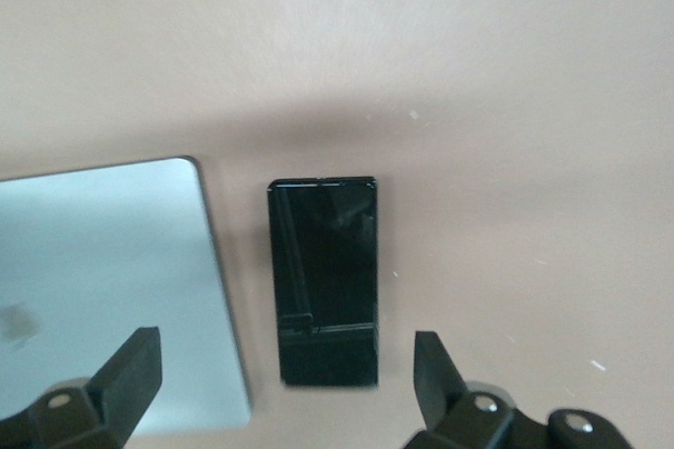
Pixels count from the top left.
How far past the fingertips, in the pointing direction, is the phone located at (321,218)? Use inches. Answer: Around 4.7 in
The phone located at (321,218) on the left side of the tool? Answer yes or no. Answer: No
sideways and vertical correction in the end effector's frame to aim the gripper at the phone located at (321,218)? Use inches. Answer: Right by 0.5 in, then up by 0.9 in
